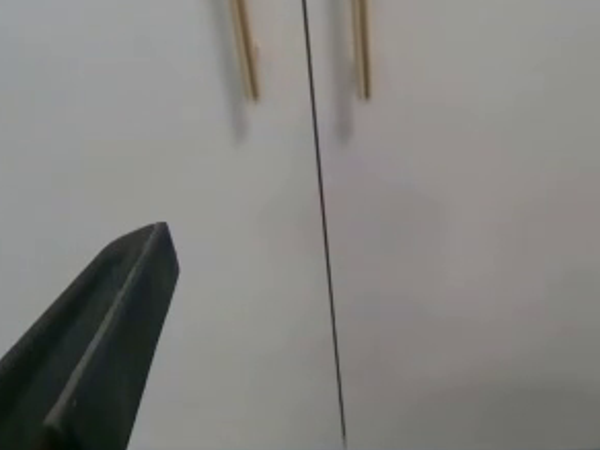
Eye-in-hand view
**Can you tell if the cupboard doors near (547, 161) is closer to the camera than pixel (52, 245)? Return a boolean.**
True

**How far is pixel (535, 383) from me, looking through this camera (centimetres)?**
It's roughly 67.7 cm from the lens.

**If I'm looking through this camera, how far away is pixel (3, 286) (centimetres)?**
I'd say 65.5 cm.

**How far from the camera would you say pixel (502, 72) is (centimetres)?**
About 49.1 cm from the camera.

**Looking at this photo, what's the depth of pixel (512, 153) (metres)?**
I'd say 0.527 m.

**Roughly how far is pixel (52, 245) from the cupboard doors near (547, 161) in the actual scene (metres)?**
That's roughly 0.434 m.

